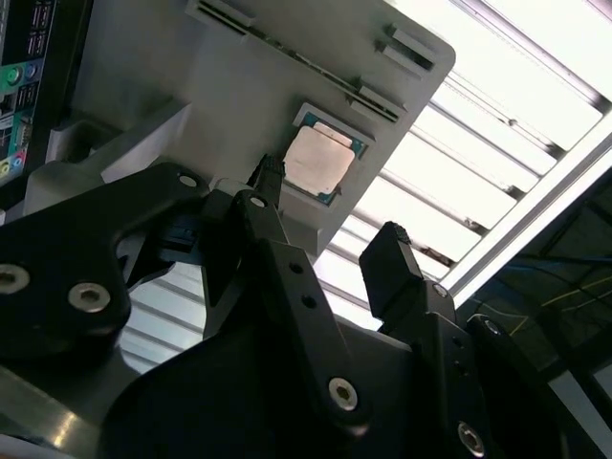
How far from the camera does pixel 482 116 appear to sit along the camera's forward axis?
0.266 m

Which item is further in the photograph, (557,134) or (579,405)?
(579,405)

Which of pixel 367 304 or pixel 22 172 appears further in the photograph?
pixel 367 304

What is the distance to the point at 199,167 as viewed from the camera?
11.31 inches

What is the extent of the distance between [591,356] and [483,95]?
126.3 cm

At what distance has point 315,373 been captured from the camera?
0.212 ft

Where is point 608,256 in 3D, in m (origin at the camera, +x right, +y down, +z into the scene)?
(0.987, 0.098, 1.215)

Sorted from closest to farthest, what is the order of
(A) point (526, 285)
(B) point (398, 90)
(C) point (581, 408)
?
(B) point (398, 90) < (A) point (526, 285) < (C) point (581, 408)

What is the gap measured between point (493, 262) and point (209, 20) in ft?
0.946

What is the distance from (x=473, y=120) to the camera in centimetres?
26.8

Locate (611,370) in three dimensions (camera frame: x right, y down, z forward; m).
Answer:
(0.891, 0.418, 1.088)

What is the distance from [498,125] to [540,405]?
23.0cm

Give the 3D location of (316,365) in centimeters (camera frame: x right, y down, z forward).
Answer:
(0.2, 2.4, 6.6)

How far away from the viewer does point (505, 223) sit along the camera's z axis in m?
0.308

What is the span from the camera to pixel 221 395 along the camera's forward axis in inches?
2.53

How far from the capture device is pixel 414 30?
231mm

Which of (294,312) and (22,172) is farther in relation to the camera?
(22,172)

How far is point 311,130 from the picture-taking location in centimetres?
25.4

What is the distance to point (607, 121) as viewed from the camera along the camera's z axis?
0.862 feet

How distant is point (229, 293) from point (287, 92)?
189 mm

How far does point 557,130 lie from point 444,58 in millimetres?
106

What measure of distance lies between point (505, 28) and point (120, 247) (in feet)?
0.863

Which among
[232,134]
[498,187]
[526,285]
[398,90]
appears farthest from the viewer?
[526,285]
